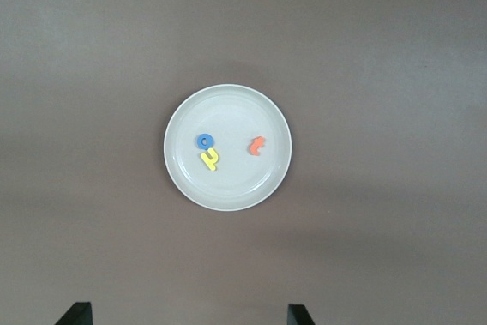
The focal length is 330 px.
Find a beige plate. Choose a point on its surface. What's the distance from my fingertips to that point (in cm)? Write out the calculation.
Where the fingertips would meet: at (192, 311), depth ~ 16.4 cm
Beige plate: at (230, 189), depth ~ 55.5 cm
Ahead = object depth - fingertip depth = 55.5 - 16.4 = 39.1 cm
Right of the fingertips ~ 3.6 cm
Down from the fingertips ~ -6.1 cm
Total distance = sqrt(ahead**2 + right**2 + down**2) = sqrt(39.1**2 + 3.6**2 + (-6.1)**2) = 39.7 cm
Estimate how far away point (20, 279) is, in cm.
61.5
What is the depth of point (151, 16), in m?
0.492
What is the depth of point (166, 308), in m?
0.625
